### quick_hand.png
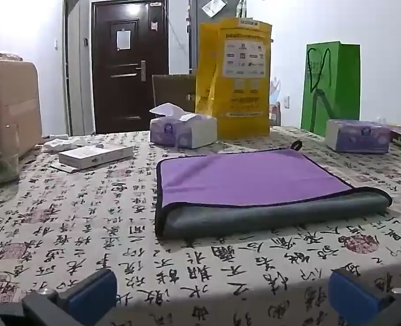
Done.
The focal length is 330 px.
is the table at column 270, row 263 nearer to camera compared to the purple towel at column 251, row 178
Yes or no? Yes
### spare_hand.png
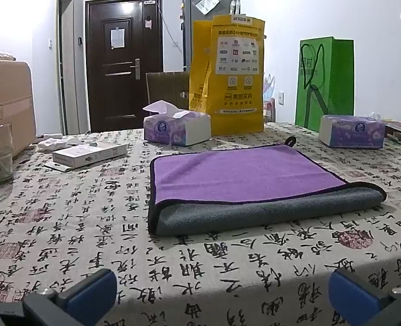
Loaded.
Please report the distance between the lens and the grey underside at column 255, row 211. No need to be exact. Approx. 0.4 m
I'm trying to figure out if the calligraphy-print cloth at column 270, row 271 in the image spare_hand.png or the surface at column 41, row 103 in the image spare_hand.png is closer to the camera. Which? The calligraphy-print cloth at column 270, row 271 in the image spare_hand.png
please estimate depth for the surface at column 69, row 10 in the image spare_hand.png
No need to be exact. Approx. 3.8 m
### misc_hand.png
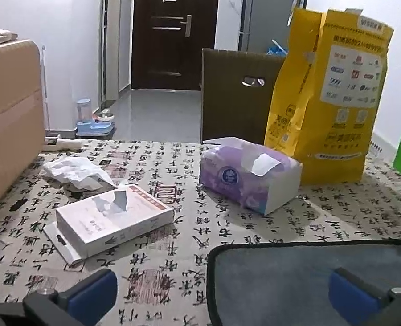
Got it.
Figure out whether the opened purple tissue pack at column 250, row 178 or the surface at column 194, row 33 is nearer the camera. The opened purple tissue pack at column 250, row 178
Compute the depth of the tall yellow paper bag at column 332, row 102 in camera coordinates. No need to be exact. Approx. 0.5 m
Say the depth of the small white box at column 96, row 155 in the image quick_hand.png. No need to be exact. Approx. 0.6 m
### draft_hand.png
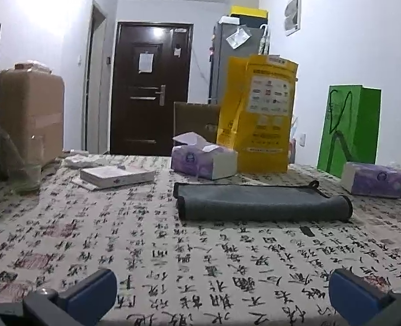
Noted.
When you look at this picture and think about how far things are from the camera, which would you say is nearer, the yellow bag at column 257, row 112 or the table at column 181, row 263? The table
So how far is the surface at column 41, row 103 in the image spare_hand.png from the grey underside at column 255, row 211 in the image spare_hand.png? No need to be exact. Approx. 3.1 m
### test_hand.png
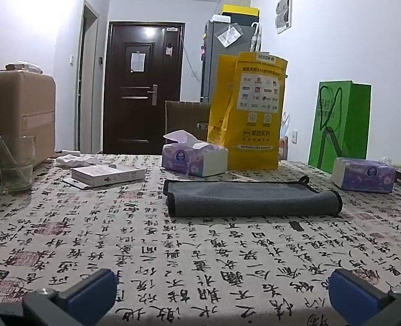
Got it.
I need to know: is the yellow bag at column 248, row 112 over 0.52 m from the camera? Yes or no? Yes
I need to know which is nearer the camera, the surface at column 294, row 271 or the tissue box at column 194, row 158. The surface at column 294, row 271
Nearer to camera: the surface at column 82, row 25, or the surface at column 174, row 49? The surface at column 82, row 25
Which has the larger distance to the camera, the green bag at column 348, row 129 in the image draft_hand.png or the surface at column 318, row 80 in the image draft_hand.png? The surface at column 318, row 80 in the image draft_hand.png
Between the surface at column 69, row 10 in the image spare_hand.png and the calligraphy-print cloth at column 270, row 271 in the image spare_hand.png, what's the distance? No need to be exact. Approx. 4.5 m
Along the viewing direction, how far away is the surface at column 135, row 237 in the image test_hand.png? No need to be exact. Approx. 0.4 m
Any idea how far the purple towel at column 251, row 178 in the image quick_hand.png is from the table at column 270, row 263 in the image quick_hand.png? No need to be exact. Approx. 0.2 m
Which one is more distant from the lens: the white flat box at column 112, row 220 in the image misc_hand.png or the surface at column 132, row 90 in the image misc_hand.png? The surface at column 132, row 90 in the image misc_hand.png
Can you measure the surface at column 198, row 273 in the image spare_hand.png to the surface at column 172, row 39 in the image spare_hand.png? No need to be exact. Approx. 4.7 m
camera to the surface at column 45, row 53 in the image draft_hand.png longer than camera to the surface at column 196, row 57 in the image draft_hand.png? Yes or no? No
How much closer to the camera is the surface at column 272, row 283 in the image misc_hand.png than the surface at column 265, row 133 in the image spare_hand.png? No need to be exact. 0.5 m
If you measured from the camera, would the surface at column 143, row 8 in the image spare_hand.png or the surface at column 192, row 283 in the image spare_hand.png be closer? The surface at column 192, row 283 in the image spare_hand.png
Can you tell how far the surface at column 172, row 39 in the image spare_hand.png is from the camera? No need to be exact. Approx. 4.6 m
